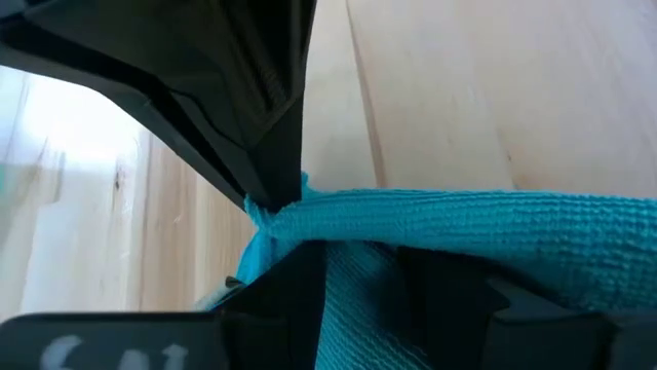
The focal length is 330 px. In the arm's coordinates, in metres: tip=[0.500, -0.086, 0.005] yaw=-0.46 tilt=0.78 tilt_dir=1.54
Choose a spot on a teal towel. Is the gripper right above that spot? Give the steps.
Teal towel: pixel (576, 241)
Spot straight below the gripper: (362, 246)
Gap right in the image ≈ 0.057 m
Gap up in the image ≈ -0.004 m
Image right, in the arm's axes = (cos(yaw), sin(yaw)) = (cos(-0.46), sin(-0.46)) = (0.896, -0.444)
Image up, in the arm's axes = (-sin(yaw), cos(yaw)) = (0.444, 0.896)
Move = gap right × image right + gap up × image up = 0.057 × (0.896, -0.444) + (-0.004) × (0.444, 0.896) = (0.049, -0.029) m
Goal = tip + move = (0.500, -0.086) + (0.049, -0.029) = (0.549, -0.115) m
Distance to move = √(0.049² + (-0.029)²) = 0.057 m
Lined up (within 0.02 m)? 0.057 ≥ 0.02, so no
